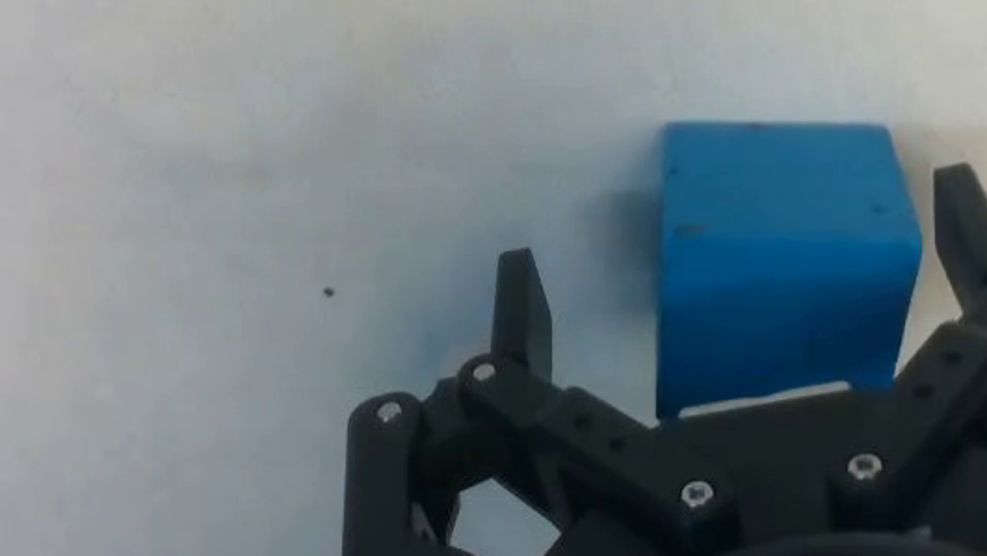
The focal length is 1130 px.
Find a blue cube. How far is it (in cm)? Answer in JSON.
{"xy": [785, 253], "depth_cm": 21.3}
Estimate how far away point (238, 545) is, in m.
0.349
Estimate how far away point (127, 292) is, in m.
0.291
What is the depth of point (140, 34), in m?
0.248
